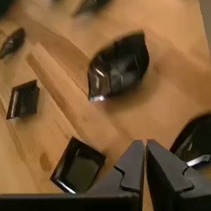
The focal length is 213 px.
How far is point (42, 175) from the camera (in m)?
0.30
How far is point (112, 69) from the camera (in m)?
0.28
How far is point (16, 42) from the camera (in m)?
0.45
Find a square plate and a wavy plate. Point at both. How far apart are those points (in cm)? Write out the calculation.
Square plate: at (79, 165), depth ≈ 26.7 cm
Wavy plate: at (118, 64), depth ≈ 27.4 cm
Offset in the image plane ≈ 13.7 cm
Depth offset = 27.4 - 26.7 = 0.7 cm
Total distance = √(offset in the image plane² + depth offset²) = √(13.7² + 0.7²) = 13.7 cm
